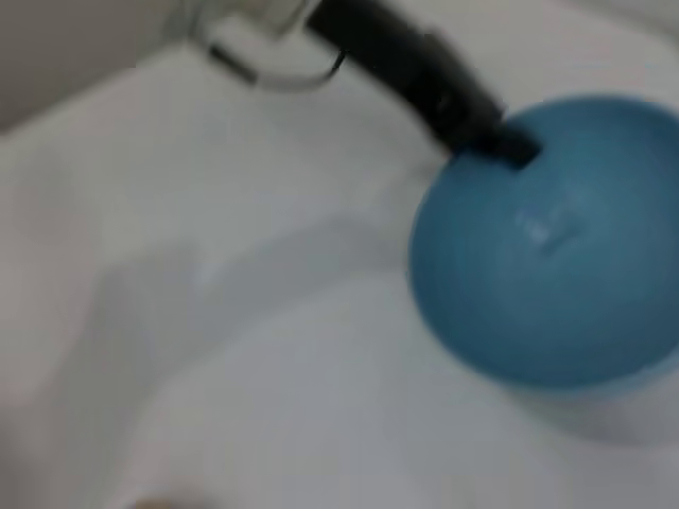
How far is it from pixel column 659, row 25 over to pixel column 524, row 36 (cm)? My estimate is 11.5cm.
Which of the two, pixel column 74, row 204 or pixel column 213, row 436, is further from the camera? The farther one is pixel column 74, row 204.
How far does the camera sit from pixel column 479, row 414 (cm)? It's about 35.7cm away.
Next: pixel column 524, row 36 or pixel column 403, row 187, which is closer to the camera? Pixel column 403, row 187 sits closer.
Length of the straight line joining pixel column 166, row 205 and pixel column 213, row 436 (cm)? I'd say 24.5cm.
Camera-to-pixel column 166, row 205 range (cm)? About 57.0cm.
